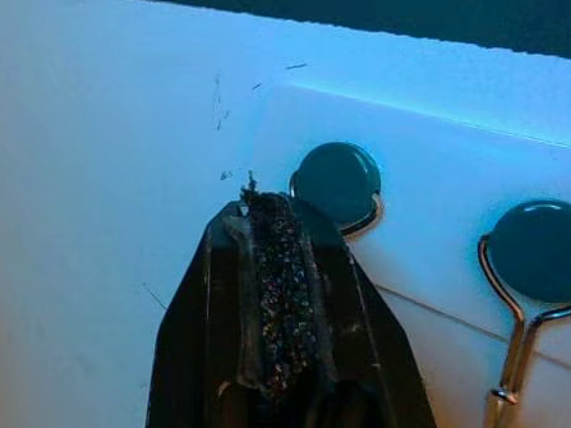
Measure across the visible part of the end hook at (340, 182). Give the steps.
Physical size ~ 2.0 cm
Edges: (305, 156), (378, 211)
Apparent size = sqrt((378 - 305)**2 + (211 - 156)**2) = 91 px
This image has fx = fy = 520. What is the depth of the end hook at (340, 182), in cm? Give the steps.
Depth = focal length * physical size / apparent size = 520 * 2.0 / 91 = 11.4 cm
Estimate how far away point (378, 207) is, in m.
0.111
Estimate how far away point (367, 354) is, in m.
0.070
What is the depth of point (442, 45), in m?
0.109
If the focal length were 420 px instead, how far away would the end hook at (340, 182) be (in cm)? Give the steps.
Depth = focal length * physical size / apparent size = 420 * 2.0 / 91 = 9.2 cm
